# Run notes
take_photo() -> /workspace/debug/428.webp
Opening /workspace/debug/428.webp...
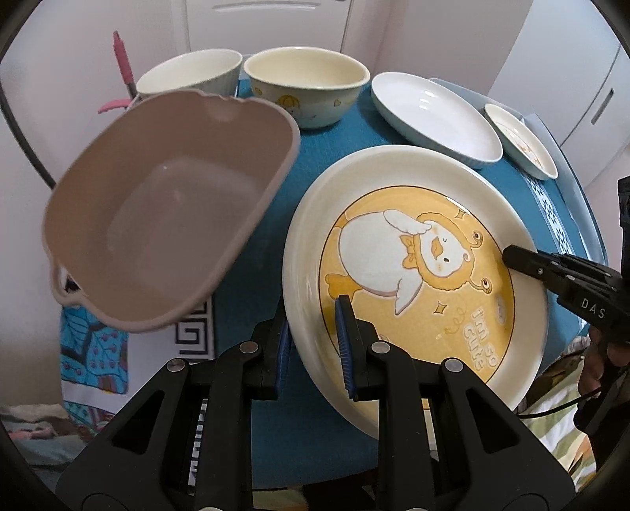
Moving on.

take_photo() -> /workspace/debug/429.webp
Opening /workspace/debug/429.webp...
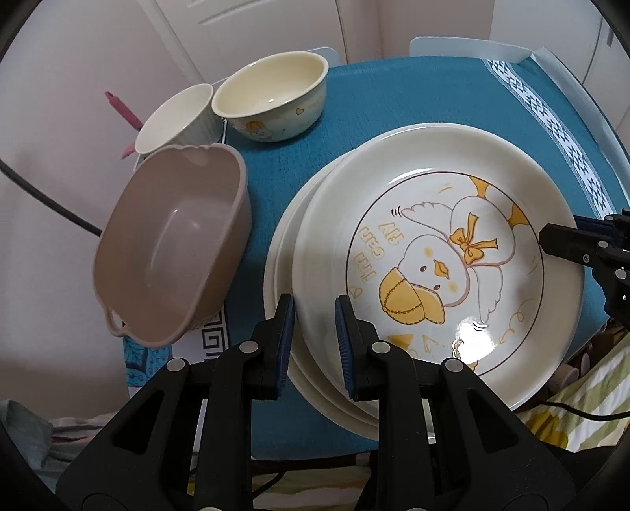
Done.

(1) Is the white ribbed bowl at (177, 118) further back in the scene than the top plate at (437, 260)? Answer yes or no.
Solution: Yes.
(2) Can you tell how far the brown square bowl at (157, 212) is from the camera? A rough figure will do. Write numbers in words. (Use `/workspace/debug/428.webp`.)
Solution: Six inches.
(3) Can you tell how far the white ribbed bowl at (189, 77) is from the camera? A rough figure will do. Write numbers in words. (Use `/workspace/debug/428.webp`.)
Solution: Eight inches.
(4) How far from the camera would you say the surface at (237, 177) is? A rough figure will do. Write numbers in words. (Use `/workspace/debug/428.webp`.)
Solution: Seven inches.
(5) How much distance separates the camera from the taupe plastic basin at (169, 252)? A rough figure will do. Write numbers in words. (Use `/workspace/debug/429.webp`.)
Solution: Eight inches.
